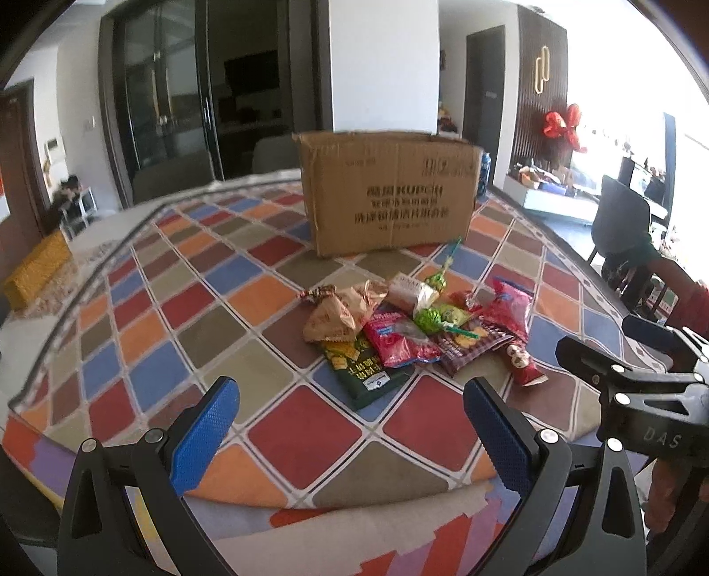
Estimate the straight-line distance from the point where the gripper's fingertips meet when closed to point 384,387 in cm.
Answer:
8.7

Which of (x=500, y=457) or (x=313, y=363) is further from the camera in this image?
(x=313, y=363)

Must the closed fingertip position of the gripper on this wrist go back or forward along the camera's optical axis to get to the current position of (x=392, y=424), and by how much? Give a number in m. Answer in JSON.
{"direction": "forward", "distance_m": 0.060}

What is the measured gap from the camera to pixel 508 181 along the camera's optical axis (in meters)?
2.103

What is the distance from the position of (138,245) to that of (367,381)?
1.839 feet

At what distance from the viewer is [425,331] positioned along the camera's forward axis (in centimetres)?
24.8

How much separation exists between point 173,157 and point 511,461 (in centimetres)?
204.3

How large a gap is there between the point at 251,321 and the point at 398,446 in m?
0.193

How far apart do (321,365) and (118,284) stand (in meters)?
0.399

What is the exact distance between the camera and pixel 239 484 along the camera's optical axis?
0.488 feet

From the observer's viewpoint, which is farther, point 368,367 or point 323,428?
point 368,367

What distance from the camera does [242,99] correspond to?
2.573 metres

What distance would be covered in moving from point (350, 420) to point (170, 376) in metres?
0.180

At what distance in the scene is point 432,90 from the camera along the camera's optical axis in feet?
3.730

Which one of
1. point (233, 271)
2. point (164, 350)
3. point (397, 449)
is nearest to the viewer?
point (397, 449)

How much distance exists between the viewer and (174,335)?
0.854 feet

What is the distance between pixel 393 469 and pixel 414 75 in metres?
1.664

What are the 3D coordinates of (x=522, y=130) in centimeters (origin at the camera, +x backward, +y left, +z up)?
(-182.4, -163.1, 162.9)

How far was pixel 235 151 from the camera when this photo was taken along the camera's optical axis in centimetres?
284.9

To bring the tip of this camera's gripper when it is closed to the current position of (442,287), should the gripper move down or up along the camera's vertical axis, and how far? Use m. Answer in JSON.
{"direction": "up", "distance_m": 0.050}

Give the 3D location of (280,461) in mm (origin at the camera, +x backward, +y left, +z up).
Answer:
(-166, 51, -115)

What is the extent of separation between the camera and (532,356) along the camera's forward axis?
227 mm

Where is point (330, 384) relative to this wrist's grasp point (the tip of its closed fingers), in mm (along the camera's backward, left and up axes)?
(-89, 17, -35)

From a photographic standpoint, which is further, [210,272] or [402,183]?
[210,272]

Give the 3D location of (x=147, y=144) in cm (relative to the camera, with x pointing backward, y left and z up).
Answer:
(-123.1, 138.8, 106.8)

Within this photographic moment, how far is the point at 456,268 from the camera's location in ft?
1.118

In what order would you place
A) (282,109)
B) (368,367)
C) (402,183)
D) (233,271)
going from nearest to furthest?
(368,367)
(402,183)
(233,271)
(282,109)
